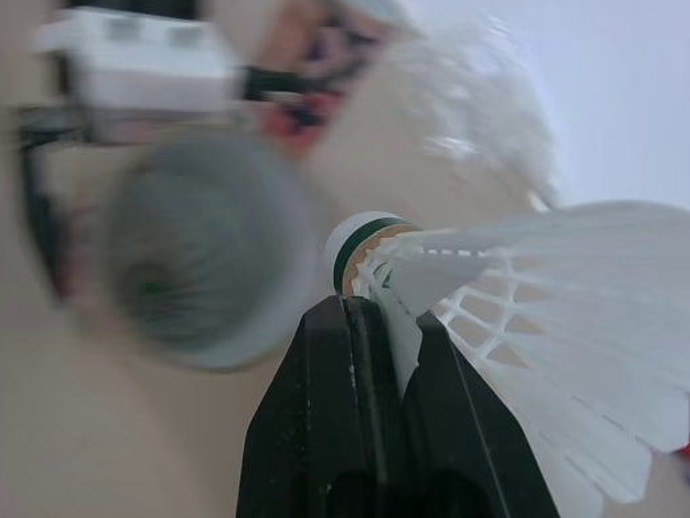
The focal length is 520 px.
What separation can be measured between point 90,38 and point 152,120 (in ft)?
0.100

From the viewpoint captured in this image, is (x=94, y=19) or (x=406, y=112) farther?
(x=406, y=112)

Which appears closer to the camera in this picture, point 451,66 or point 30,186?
point 30,186

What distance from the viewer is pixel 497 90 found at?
641 mm

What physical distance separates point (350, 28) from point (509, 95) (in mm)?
414

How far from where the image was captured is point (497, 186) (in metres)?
0.606

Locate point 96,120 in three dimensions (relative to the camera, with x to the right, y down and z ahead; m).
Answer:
(-0.077, -0.043, 0.159)

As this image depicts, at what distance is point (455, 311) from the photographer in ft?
0.397

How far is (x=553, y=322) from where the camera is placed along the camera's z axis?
0.375 ft

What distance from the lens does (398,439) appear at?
0.203 ft

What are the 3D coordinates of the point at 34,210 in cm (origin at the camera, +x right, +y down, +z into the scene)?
(-13.1, -2.0, 21.4)

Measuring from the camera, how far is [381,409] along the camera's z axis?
0.064m

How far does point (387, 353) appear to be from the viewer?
0.238 ft

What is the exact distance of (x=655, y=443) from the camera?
0.120 meters

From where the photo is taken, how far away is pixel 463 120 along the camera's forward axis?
0.566 meters

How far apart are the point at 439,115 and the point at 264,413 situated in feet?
1.782

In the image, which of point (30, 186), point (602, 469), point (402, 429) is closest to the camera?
point (402, 429)

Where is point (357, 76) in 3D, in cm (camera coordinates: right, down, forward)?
(0.7, -11.1, 32.4)

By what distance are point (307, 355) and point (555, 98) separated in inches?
26.35

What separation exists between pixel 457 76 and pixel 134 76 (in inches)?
20.82

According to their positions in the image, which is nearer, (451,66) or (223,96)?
(223,96)

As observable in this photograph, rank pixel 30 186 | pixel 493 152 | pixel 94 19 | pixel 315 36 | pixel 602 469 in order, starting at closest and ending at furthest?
pixel 602 469
pixel 94 19
pixel 30 186
pixel 315 36
pixel 493 152

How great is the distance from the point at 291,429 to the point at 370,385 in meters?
0.011
